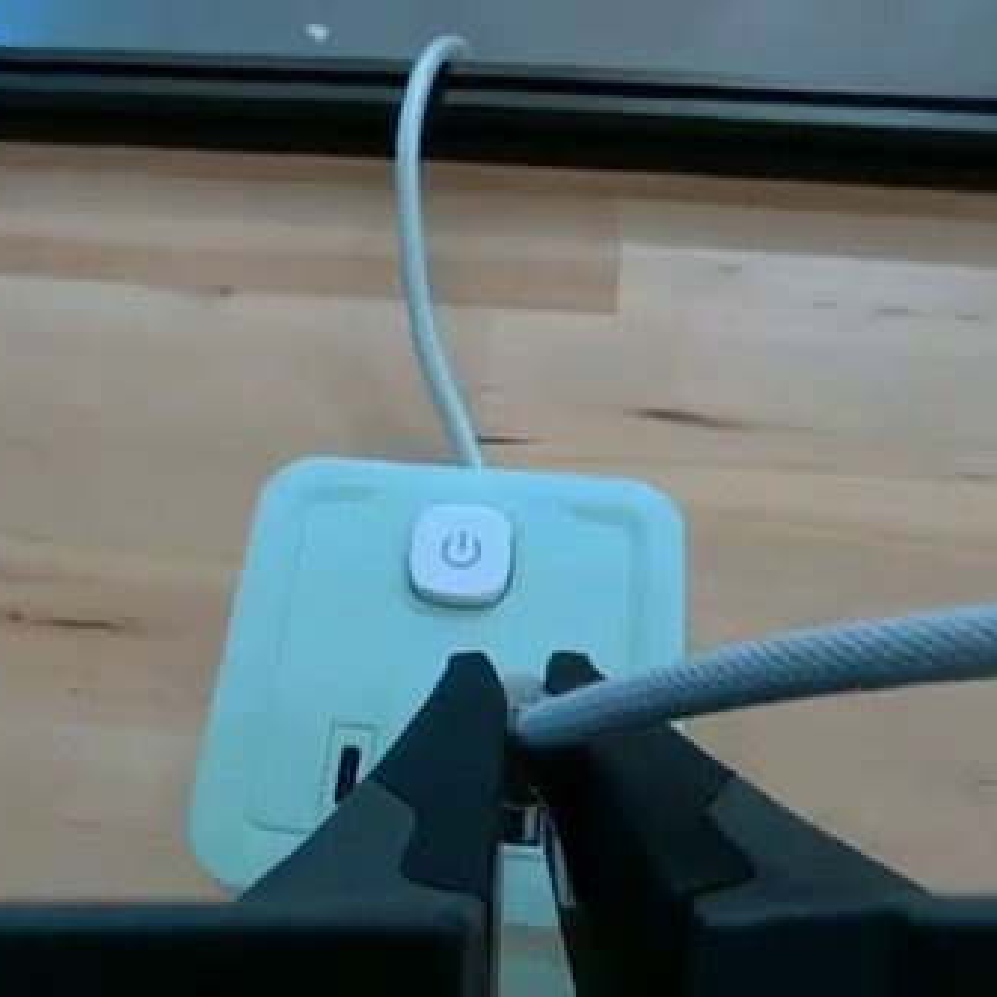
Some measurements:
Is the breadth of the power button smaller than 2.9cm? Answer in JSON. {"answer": true}
